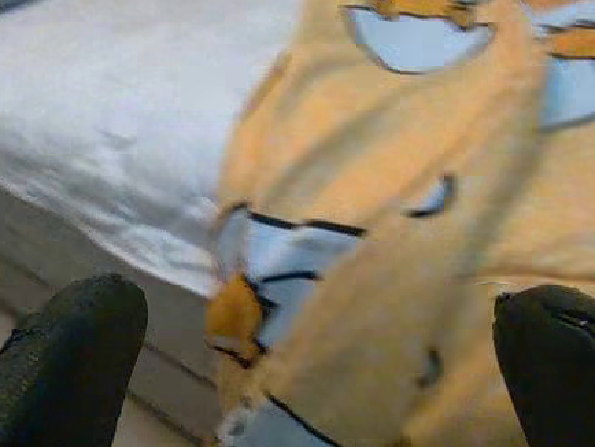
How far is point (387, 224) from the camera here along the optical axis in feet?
1.186

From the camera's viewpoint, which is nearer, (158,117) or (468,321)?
(468,321)

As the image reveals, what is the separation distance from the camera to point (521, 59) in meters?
0.444

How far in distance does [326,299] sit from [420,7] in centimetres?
34.0

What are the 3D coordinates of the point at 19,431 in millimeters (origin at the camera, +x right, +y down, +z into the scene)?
(-30, 23, 59)

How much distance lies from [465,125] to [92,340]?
0.359 m

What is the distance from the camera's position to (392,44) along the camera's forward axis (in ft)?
1.685

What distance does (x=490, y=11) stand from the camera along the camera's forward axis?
1.780 ft

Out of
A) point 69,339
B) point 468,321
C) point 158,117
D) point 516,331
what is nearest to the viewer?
point 69,339

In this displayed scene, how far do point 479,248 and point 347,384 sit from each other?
0.407ft

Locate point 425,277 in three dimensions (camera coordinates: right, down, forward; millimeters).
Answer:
(78, 34, 348)

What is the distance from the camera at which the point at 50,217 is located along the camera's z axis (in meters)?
0.708

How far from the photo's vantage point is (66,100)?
0.708 meters

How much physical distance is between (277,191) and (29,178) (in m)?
0.444

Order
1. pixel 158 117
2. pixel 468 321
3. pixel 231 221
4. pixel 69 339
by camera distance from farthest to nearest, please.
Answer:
pixel 158 117, pixel 231 221, pixel 468 321, pixel 69 339

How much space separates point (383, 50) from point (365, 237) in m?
0.214

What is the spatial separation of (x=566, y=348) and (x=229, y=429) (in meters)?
0.388

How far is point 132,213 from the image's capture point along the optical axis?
0.581 meters

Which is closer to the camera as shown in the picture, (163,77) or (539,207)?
(539,207)

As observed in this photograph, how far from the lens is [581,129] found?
1.315 ft

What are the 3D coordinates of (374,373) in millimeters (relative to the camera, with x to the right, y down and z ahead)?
(51, 99, 368)

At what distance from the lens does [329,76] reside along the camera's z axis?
18.08 inches

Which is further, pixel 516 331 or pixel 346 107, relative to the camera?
pixel 346 107
